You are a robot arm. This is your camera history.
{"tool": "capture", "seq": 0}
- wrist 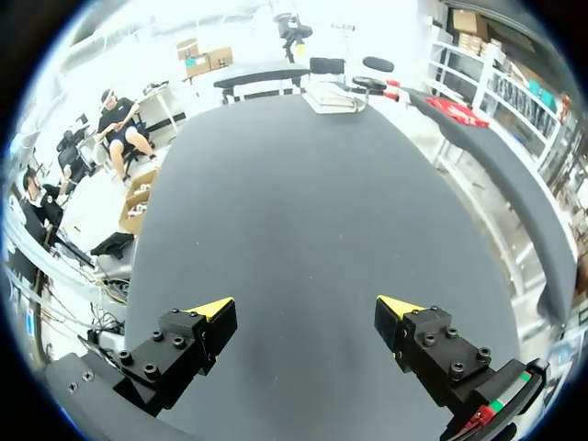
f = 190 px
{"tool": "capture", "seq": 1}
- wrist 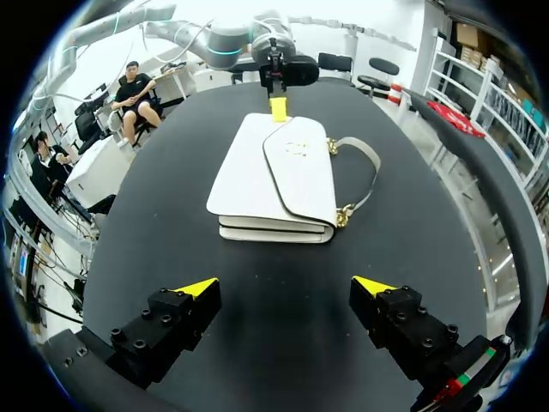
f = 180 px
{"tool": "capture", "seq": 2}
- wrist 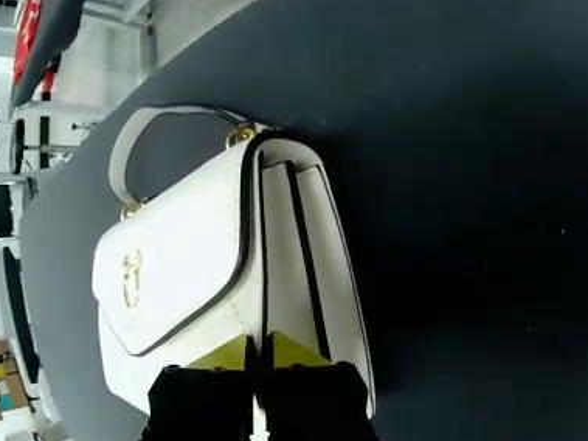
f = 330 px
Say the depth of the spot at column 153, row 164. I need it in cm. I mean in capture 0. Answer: About 164.4 centimetres.
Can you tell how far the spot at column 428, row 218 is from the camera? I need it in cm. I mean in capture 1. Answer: About 23.2 centimetres.
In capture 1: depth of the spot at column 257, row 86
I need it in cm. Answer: About 54.8 centimetres.
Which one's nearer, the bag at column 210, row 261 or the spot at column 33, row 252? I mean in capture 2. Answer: The bag at column 210, row 261.
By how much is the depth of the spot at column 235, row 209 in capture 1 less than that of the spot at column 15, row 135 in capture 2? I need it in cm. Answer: 107.9 centimetres.
